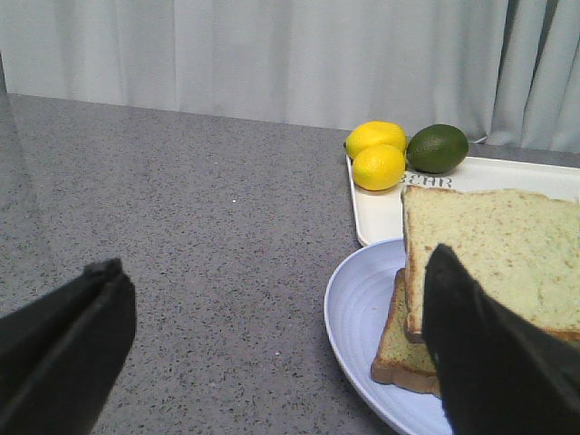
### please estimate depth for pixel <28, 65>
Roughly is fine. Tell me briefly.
From where the picture was taken, pixel <28, 65> is about 29 in away.

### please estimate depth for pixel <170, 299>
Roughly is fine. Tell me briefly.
From where the picture was taken, pixel <170, 299> is about 15 in away.

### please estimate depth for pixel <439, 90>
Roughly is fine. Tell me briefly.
From where the picture was taken, pixel <439, 90> is about 29 in away.

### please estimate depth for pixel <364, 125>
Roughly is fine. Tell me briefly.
From where the picture was taken, pixel <364, 125> is about 24 in away.

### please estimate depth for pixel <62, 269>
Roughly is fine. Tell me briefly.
From where the picture was taken, pixel <62, 269> is about 15 in away.

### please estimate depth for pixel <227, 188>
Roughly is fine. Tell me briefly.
From where the picture was taken, pixel <227, 188> is about 21 in away.

